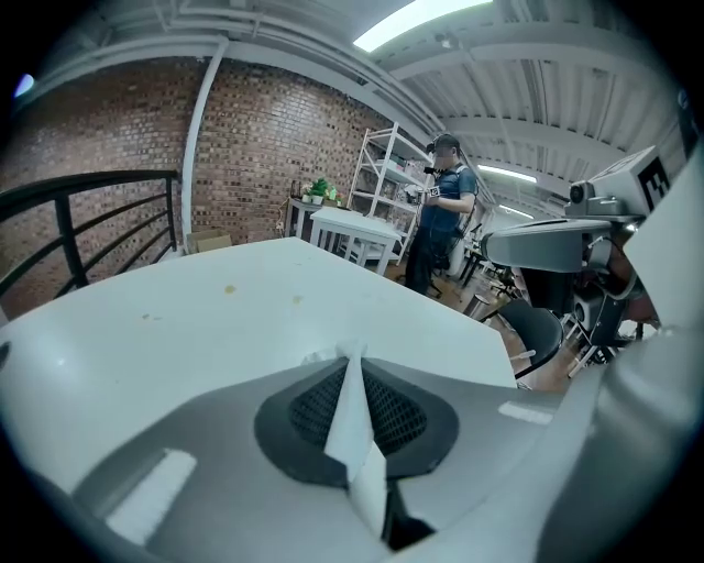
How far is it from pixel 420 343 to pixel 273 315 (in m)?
0.20

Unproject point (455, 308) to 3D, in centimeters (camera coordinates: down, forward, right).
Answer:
(41.1, 196.4, 141.4)

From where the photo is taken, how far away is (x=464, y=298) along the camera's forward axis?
2340 mm

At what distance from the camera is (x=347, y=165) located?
211.5 centimetres

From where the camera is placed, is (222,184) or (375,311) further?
(222,184)

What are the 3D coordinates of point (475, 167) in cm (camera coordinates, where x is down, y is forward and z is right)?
(-282.0, 315.9, 322.9)

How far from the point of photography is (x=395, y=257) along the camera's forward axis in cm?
287.2

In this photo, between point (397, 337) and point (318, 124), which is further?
point (318, 124)

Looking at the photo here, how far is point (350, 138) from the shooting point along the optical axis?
6.262ft

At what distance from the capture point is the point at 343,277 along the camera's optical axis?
0.33 metres

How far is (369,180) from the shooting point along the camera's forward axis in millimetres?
2391

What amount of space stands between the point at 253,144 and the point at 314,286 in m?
2.15

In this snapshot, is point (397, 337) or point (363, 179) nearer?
point (397, 337)

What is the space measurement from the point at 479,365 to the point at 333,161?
2.53 metres

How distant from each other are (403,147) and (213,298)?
8.736 ft

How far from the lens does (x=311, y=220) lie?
7.362 feet

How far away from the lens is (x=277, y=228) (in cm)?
208.6

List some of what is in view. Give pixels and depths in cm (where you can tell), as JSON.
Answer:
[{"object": "brick wall", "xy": [274, 155], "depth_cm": 159.8}, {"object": "black railing", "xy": [68, 242]}, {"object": "white tissue", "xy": [354, 432]}, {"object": "strip light", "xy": [419, 21]}, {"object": "white table", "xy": [220, 315], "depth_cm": 16.6}]
